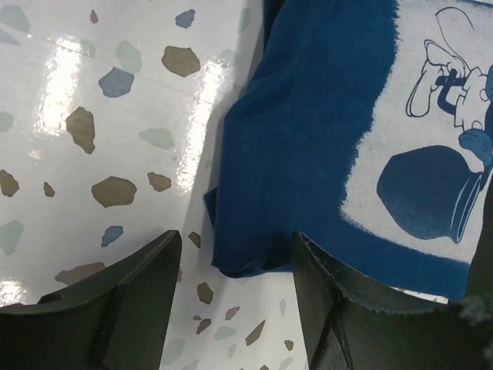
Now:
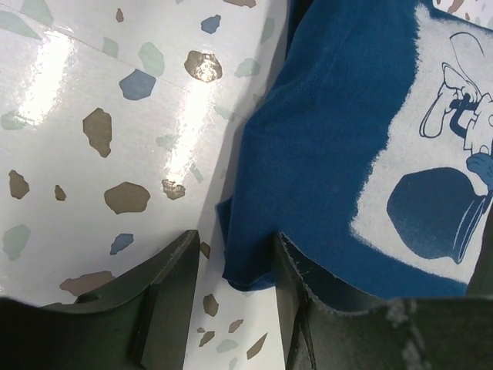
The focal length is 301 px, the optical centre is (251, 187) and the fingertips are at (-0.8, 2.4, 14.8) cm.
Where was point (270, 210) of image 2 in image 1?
[256, 198]
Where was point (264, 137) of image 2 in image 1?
[245, 127]
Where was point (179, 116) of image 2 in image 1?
[160, 110]
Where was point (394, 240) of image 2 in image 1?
[386, 222]
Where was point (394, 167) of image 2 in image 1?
[381, 149]
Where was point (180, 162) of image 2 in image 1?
[164, 154]
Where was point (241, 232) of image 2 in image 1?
[228, 220]
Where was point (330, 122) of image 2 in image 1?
[311, 107]
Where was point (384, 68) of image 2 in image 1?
[361, 50]
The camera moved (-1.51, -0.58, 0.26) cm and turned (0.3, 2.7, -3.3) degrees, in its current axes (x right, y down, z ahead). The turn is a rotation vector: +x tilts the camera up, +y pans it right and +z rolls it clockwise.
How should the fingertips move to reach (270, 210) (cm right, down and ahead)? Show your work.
In image 1: (256, 198)
Lens distortion: small
Corrected for the turn = (256, 198) rotated by (-0.3, -2.7, 3.3) degrees = (241, 199)
Disparity in x = 241 - 270 = -29 px
Pixels from centre = 241 - 251 = -10 px
Depth = (focal length · move right - pixels from centre · move ahead) / disparity = (301 · (-1.51) - (-10) · 0.26) / (-29) = (-454.51 - (-2.6)) / (-29) = -451.91 / (-29) = 15.6 cm
Right of the camera = (x - centre x) · depth / focal length = (270 - 251) · 15.6 / 301 = 1.0 cm
Down from the camera = (y - centre y) · depth / focal length = (210 - 187) · 15.6 / 301 = 1.2 cm
Offset = (right, down, depth) - fingertips = (1.0, 1.2, 15.6) - (-0.8, 2.4, 14.8) = (1.8, -1.2, 0.8) cm
Between the fingers? maybe
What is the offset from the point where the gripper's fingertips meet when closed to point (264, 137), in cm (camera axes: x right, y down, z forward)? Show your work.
In image 1: (245, 127)
Lens distortion: small
Corrected for the turn = (245, 127) rotated by (-0.3, -2.7, 3.3) degrees = (234, 128)
Disparity in x = 234 - 264 = -30 px
Pixels from centre = 234 - 251 = -17 px
Depth = (focal length · move right - pixels from centre · move ahead) / disparity = (301 · (-1.51) - (-17) · 0.26) / (-30) = (-454.51 - (-4.42)) / (-30) = -450.09 / (-30) = 15.0 cm
Right of the camera = (x - centre x) · depth / focal length = (264 - 251) · 15.0 / 301 = 0.6 cm
Down from the camera = (y - centre y) · depth / focal length = (137 - 187) · 15.0 / 301 = -2.5 cm
Offset = (right, down, depth) - fingertips = (0.6, -2.5, 15.0) - (-0.8, 2.4, 14.8) = (1.4, -4.9, 0.2) cm
Between the fingers? no
